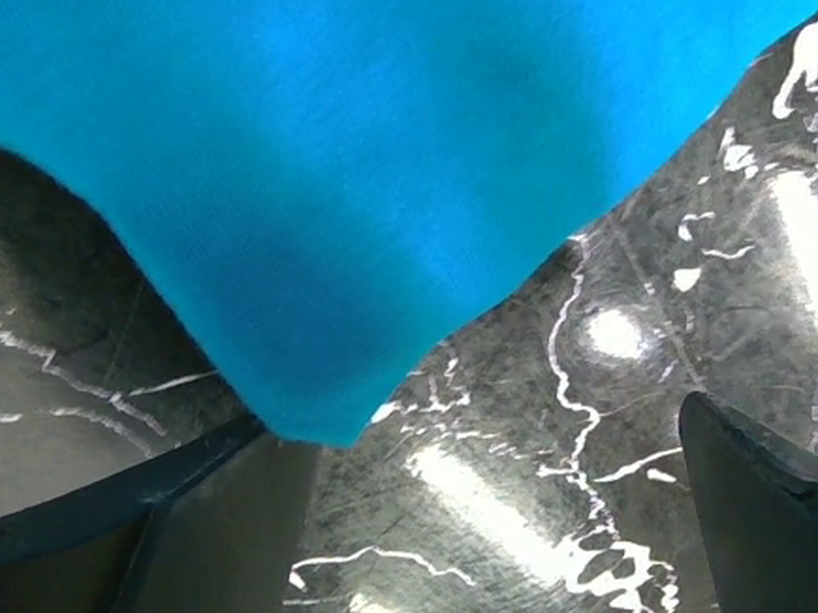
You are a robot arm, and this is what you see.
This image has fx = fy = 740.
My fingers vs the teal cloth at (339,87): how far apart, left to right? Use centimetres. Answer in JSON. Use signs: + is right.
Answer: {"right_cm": -2.0}
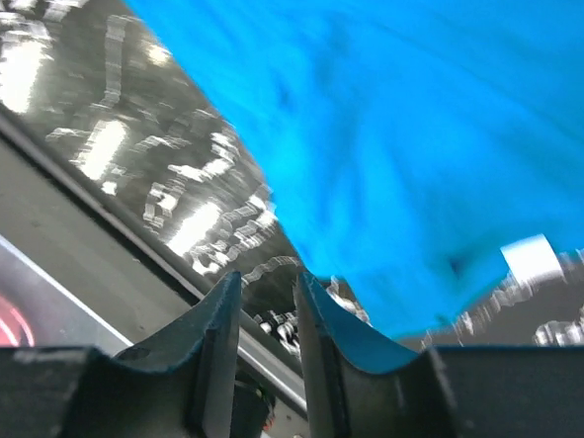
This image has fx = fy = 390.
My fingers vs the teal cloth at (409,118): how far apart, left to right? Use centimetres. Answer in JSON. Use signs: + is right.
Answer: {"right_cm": 8.3}
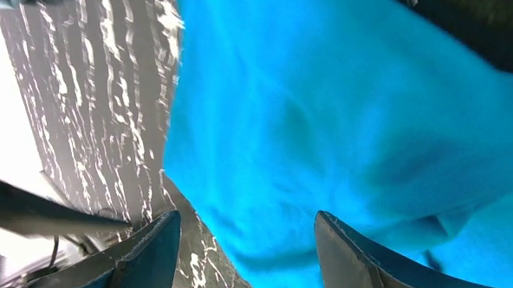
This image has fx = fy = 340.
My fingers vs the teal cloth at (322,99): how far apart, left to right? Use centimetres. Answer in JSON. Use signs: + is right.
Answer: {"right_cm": 3.2}
